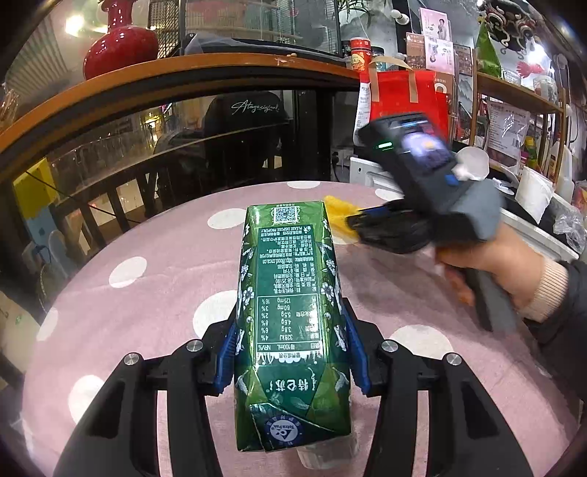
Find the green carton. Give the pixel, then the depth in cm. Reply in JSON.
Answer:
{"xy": [294, 323], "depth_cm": 8.5}

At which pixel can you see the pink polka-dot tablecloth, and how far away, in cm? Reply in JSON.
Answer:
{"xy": [147, 294], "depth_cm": 23.0}

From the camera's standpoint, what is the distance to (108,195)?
0.655 metres

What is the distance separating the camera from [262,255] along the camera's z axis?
10.1 centimetres

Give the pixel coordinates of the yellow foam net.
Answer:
[338, 213]

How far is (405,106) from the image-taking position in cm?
48.0

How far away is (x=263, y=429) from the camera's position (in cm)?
6.2

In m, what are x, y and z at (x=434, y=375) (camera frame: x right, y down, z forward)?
(0.050, 0.046, 0.059)

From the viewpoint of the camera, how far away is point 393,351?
0.222ft

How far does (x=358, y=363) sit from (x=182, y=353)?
0.063 m

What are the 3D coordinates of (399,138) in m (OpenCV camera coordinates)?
(0.075, -0.077, 0.136)

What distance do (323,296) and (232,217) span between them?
311mm

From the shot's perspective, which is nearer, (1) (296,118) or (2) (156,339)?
(2) (156,339)

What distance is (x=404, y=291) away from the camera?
0.222 metres

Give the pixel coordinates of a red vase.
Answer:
[119, 44]

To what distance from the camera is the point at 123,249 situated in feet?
1.019

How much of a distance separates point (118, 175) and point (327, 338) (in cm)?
97.6

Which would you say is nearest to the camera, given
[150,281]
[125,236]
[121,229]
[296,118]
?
[150,281]

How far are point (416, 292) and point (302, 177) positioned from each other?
114.2cm

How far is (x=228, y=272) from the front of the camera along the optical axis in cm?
26.0

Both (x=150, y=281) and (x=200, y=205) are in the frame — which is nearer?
(x=150, y=281)
